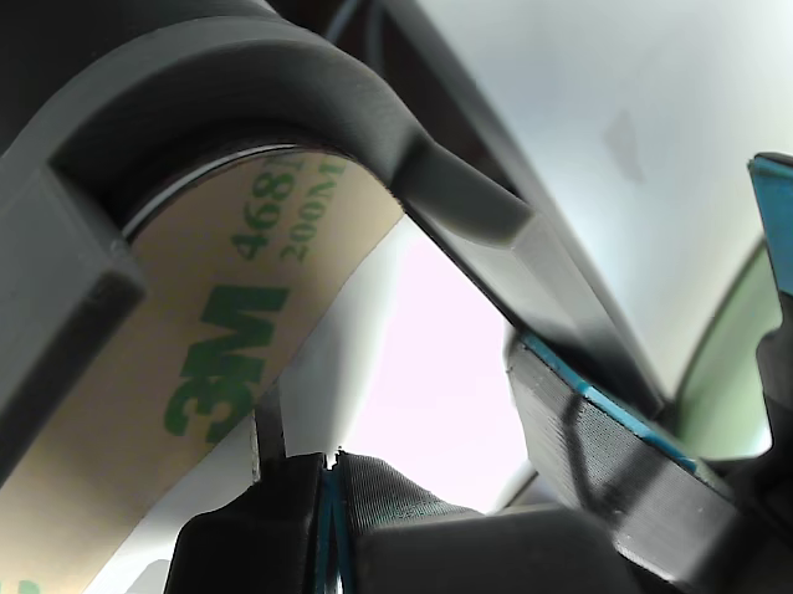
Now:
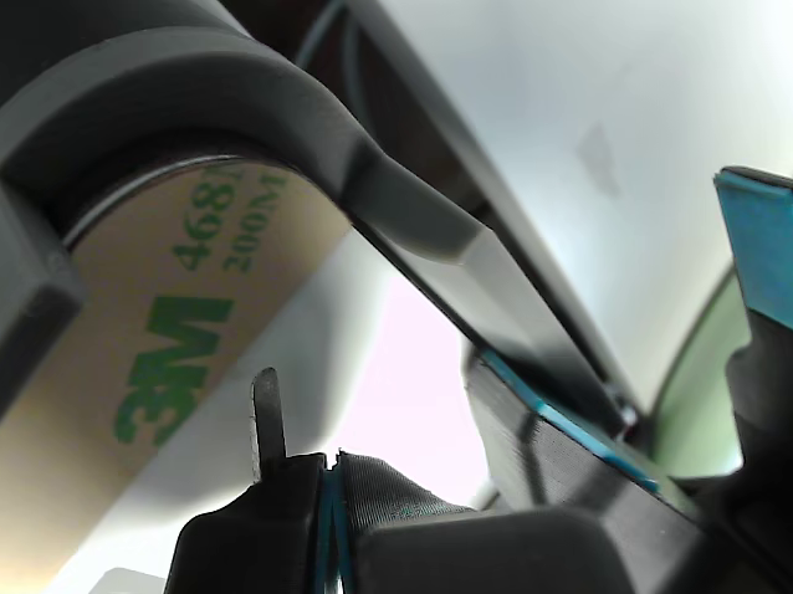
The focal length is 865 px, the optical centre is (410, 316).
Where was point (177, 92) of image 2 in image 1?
[233, 81]
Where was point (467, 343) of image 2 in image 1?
[510, 328]
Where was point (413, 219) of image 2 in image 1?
[466, 207]
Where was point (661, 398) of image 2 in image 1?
[685, 383]
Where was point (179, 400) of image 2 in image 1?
[233, 391]
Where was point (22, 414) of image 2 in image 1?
[76, 407]
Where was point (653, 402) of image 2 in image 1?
[676, 387]
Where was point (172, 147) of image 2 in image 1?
[229, 136]
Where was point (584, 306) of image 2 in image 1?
[610, 293]
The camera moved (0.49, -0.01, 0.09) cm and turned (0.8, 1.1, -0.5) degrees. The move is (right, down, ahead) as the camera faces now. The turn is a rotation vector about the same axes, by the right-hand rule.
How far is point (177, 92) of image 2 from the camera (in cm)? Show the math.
In image 1: (233, 81)
Lens distortion: too large to triangulate
Depth ≈ 9.0 cm
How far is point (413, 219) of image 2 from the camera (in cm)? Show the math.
In image 1: (466, 207)
Lens distortion: small
Without the rotation = (466, 207) rotated by (-0.8, -1.1, 0.5) degrees = (450, 220)
Parallax in x = 450 - 413 = 37 px
Pixels from centre = 450 - 410 = 40 px
Depth = (focal length × move right - pixels from centre × move ahead) / parallax = (865 × 0.49 - 40 × 0.09) / 37 = (423.85 - 3.6) / 37 = 420.25 / 37 = 11.4 cm
